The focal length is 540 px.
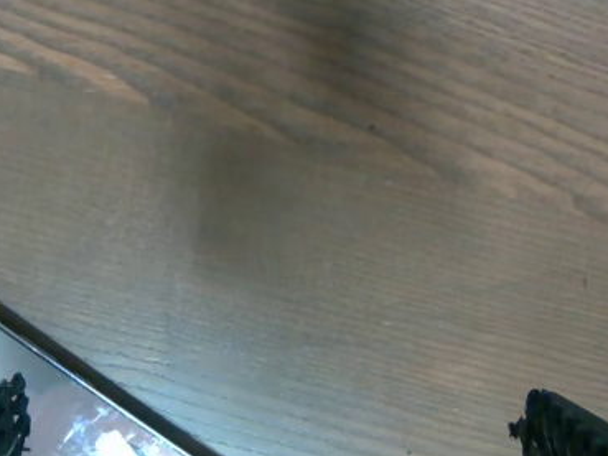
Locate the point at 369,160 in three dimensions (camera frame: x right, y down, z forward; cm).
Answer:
(3.5, -3.7, 29.2)

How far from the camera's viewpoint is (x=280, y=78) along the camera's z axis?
28.9 cm

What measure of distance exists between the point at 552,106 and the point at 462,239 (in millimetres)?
98

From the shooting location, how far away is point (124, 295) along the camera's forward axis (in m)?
0.262

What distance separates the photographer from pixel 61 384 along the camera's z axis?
0.243 metres

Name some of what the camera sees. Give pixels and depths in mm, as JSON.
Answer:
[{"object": "phone", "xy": [50, 427], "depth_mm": 241}]

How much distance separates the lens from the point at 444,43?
0.307 m

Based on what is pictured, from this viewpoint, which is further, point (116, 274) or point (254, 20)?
point (254, 20)

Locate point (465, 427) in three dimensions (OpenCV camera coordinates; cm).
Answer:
(8.5, 10.5, 28.3)

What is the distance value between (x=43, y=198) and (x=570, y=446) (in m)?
0.251

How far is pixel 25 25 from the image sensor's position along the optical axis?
0.269 m

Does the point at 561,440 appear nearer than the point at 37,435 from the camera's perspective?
Yes

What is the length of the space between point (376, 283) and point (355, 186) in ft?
0.173

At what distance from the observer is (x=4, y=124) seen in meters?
0.262

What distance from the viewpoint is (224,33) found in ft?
0.939

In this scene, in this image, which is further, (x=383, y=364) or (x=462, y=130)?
(x=462, y=130)

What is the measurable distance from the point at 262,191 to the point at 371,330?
0.092 metres

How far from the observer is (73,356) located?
0.834ft
